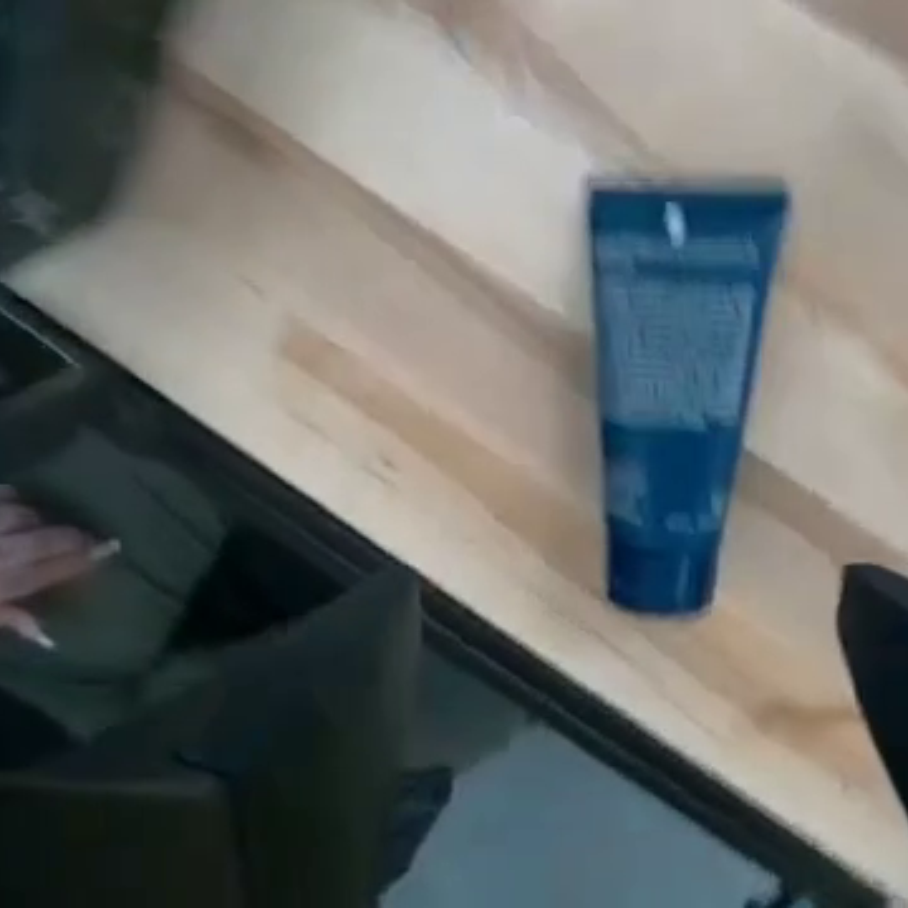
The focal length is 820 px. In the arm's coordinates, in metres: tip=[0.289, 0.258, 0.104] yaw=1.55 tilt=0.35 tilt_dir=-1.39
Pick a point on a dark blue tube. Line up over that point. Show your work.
Dark blue tube: at (682, 354)
Going straight down, the gripper lands at: (749, 379)
Error right in the picture ≈ -0.016 m
Error up in the picture ≈ 0.005 m
Picture right, in the arm's axes = (cos(yaw), sin(yaw)) = (cos(1.55), sin(1.55)) = (0.021, 1.000)
Picture up, in the arm's axes = (-sin(yaw), cos(yaw)) = (-1.000, 0.021)
Move = error right · picture right + error up · picture up = -0.016 · (0.021, 1.000) + 0.005 · (-1.000, 0.021) = (-0.005, -0.016) m
New position = tip + move = (0.289, 0.258) + (-0.005, -0.016) = (0.284, 0.242) m
Distance to move = √((-0.005)² + (-0.016)²) = 0.017 m
Lined up before moving (within 0.02 m)? 0.017 < 0.02, so yes
